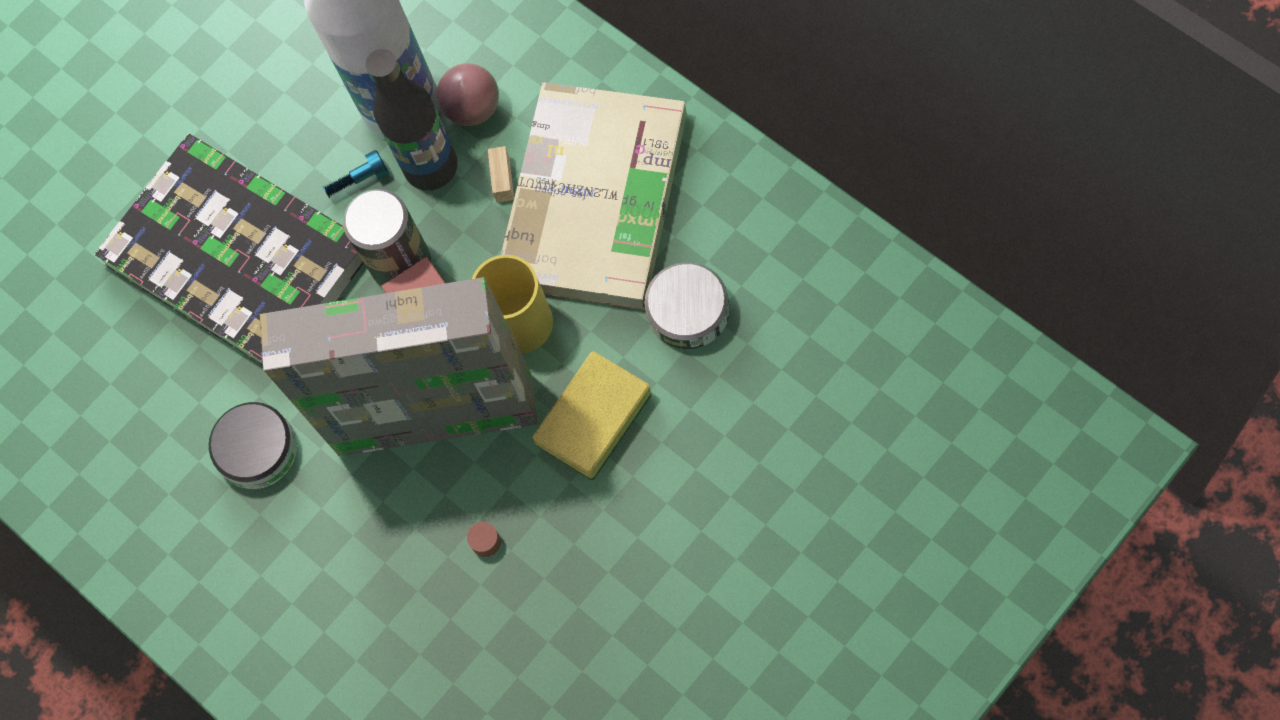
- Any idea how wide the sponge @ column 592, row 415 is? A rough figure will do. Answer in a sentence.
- From the image, the width of the sponge @ column 592, row 415 is estimated at 8cm.
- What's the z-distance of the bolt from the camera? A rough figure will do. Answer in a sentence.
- Seen from the camera, the bolt lies at a depth of 206cm.
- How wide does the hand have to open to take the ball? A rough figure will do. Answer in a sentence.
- The width across the ball works out to 6cm.
